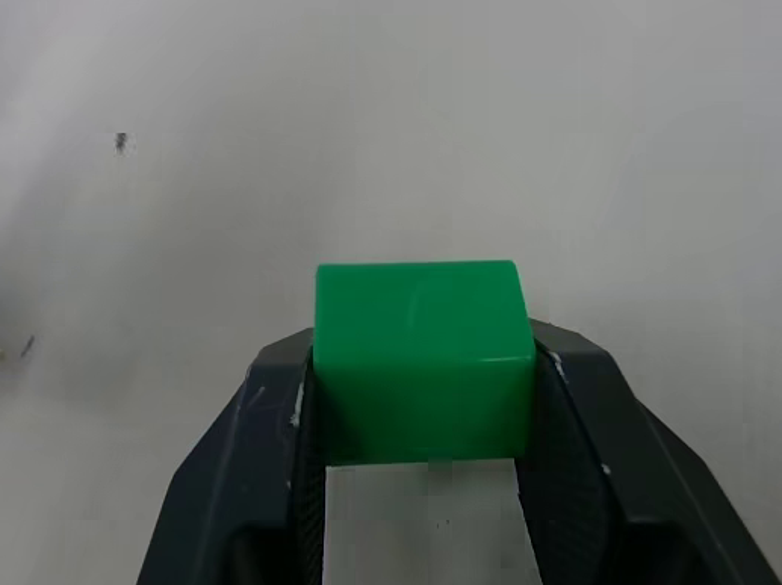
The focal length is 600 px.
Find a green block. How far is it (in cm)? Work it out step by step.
Location: (424, 346)
Endpoints: (313, 365), (533, 360)
Span in pixels = √((533 − 313)² + (365 − 360)²) = 220 px
True span ≈ 2.8 cm
Distance from the camera = focal length × true span ÷ span in pixels = 600 × 2.8 ÷ 220 = 7.6 cm
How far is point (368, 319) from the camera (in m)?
0.080
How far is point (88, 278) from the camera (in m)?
0.152
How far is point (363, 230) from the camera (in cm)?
13.5
